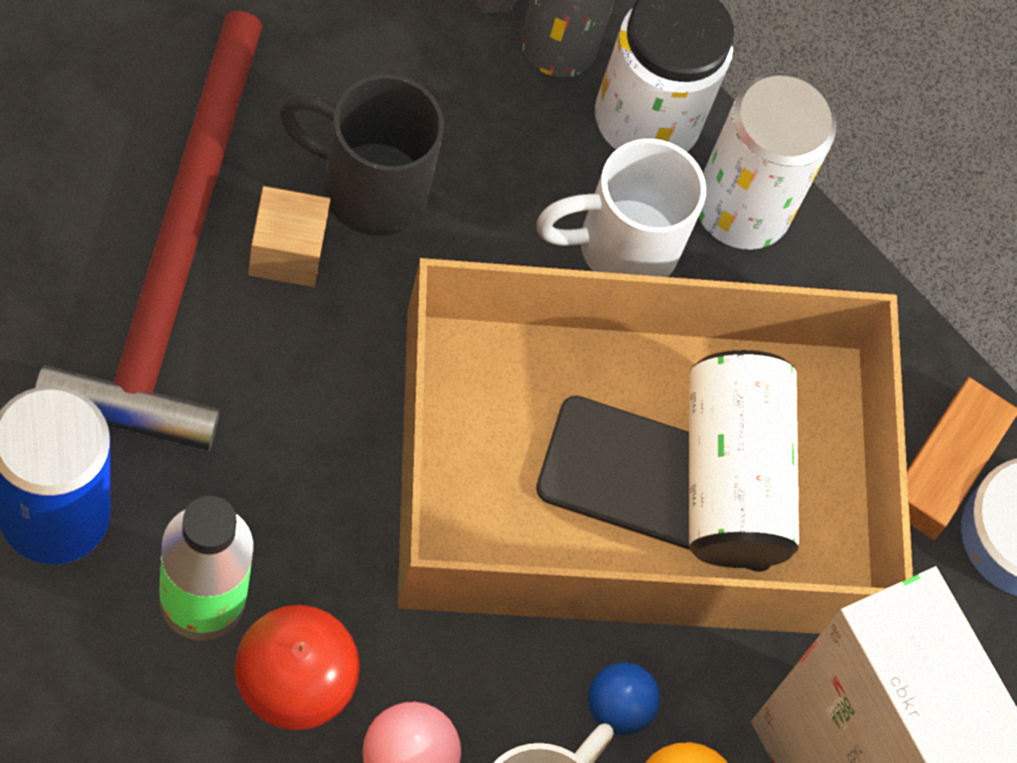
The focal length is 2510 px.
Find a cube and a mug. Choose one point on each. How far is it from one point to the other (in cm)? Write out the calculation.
Cube: pixel (288, 236), depth ≈ 156.3 cm
Mug: pixel (643, 196), depth ≈ 164.6 cm
Offset across the image ≈ 22.8 cm
Depth offset = 164.6 − 156.3 = 8.3 cm
Distance = √(offset across the image² + depth offset²) = √(22.8² + 8.3²) = 24.3 cm
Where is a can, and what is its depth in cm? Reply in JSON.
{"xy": [54, 475], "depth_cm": 139.3}
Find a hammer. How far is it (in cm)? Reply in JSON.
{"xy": [174, 263], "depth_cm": 156.4}
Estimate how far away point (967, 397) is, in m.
1.604
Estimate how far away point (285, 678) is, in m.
1.425
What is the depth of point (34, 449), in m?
1.397
